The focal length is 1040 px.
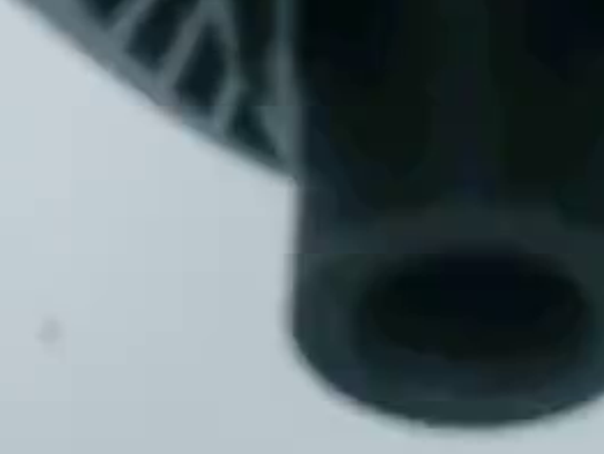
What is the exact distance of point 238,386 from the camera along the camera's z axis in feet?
0.81

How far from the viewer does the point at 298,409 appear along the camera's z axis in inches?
9.72

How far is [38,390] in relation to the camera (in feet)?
0.79

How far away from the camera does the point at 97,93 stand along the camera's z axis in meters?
0.25

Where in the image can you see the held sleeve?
(471,305)

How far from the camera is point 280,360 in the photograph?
0.25 m

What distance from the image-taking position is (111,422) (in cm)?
24.2

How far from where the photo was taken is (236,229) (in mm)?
247

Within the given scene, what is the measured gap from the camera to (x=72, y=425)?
24.1 cm
